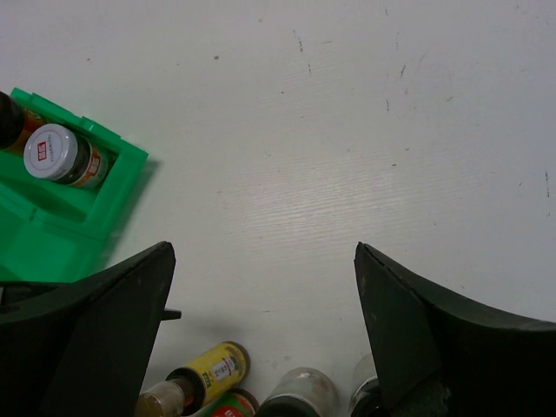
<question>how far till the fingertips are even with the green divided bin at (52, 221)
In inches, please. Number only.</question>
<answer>5.7</answer>
